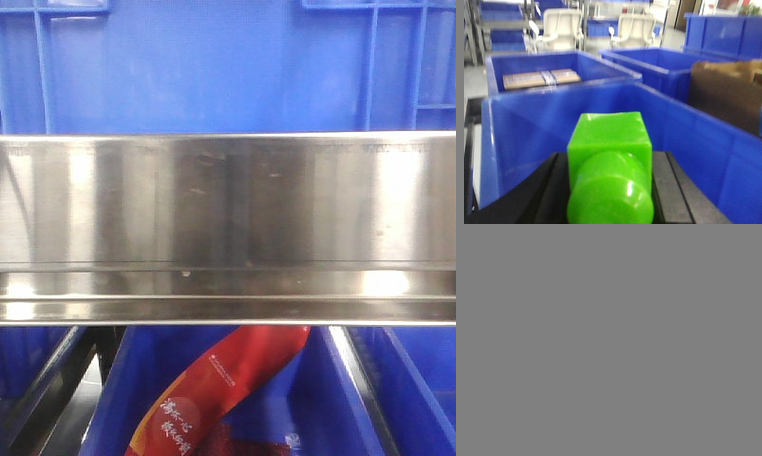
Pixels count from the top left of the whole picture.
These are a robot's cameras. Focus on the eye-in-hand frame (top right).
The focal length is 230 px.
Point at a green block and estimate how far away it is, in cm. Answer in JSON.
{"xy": [609, 140], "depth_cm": 9.0}
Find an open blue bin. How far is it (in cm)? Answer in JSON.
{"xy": [525, 121], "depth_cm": 45.8}
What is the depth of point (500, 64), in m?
0.823
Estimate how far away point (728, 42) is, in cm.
92.6
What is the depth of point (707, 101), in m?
0.585
